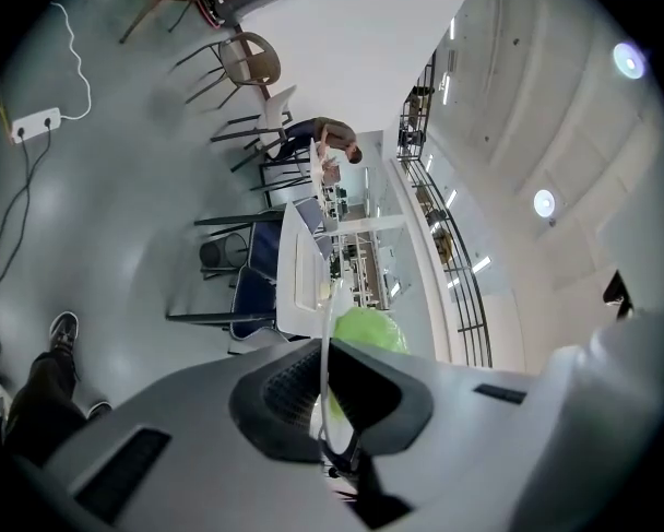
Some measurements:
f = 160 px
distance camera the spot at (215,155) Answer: approx. 107.2 centimeters
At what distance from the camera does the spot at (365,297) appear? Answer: approx. 333.6 centimeters
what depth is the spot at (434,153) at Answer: approx. 542.3 centimeters
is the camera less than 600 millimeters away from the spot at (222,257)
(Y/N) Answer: N
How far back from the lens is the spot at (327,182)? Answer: approx. 178.0 centimeters
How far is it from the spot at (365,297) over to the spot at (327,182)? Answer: approx. 236.0 centimeters
